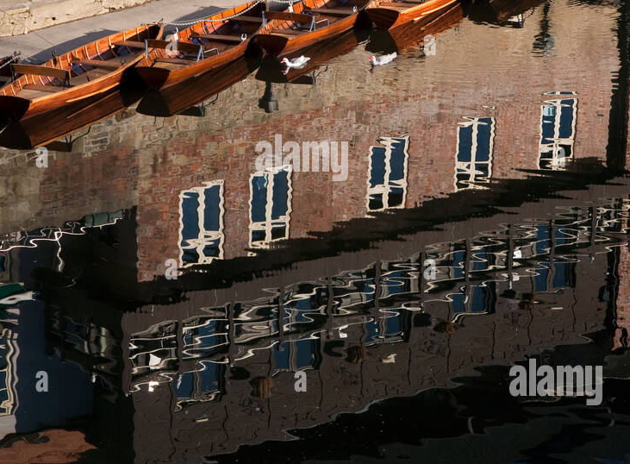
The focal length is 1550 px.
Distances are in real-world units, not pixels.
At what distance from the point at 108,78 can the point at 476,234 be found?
23.9 ft

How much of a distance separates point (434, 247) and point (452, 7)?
10.9m

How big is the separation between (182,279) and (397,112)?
706 cm

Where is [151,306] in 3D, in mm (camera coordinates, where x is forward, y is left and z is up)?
(21040, 2226, -1013)

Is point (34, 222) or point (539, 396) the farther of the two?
point (34, 222)

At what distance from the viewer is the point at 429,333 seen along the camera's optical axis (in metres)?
20.6

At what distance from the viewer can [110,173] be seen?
24818 mm

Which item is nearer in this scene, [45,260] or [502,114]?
[45,260]

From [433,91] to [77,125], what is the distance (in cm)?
657

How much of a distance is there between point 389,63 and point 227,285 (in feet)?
31.5

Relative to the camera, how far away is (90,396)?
19.2 m

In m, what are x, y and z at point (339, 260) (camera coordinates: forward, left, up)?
(22.33, -0.35, -0.42)

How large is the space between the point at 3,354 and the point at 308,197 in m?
6.10

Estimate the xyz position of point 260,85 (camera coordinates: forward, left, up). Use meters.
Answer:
(28.58, 1.00, 2.70)

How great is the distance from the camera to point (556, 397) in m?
19.3

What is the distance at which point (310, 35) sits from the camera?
29.4 metres

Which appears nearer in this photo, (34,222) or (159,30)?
(34,222)

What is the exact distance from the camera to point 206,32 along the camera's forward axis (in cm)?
2935

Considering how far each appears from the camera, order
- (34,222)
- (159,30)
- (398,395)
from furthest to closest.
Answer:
(159,30) > (34,222) > (398,395)

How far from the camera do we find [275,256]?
22415 mm

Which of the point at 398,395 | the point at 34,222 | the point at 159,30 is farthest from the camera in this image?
the point at 159,30

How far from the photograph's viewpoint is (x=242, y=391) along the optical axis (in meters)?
19.2

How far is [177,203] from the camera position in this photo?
23.9m
